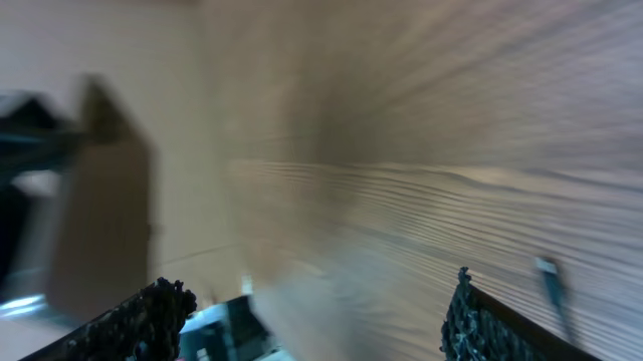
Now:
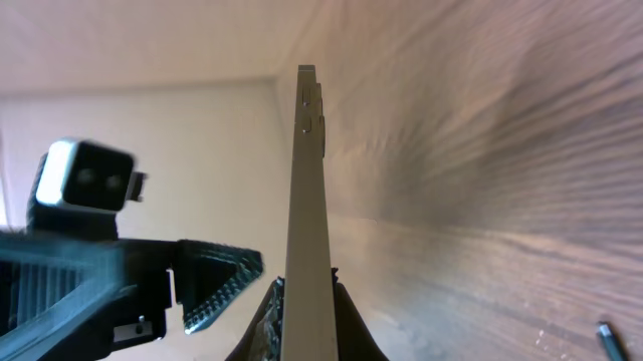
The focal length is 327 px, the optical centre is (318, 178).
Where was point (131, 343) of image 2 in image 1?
moved
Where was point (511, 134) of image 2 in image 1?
[465, 47]
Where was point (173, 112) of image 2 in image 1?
[60, 27]
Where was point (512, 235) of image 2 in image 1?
[453, 167]
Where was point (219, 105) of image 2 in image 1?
[125, 27]
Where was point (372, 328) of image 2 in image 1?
[294, 279]
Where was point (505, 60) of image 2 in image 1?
out of view
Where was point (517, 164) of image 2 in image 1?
[468, 84]
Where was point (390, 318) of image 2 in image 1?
[314, 267]
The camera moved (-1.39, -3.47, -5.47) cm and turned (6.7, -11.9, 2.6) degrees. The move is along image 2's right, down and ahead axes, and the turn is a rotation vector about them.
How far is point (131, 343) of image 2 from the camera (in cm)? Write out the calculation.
Same point in image 1: it moved, so can't triangulate
Depth: about 20.4 cm
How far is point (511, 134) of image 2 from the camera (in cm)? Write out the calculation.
Same point in image 1: (465, 47)
Lens distortion: small
With the camera's turn undone = (465, 47) rotated by (-6.7, 11.9, -2.6) degrees = (541, 68)
Shift in y = 68 - 134 = -66 px
Pixels from centre = 68 - 178 = -110 px
Depth = (focal length * move down - pixels from centre * move ahead) / shift = (327 * (-3.47) - (-110) * (-5.47)) / (-66) = (-1134.69 - 601.7) / (-66) = -1736.39 / (-66) = 26.3 cm
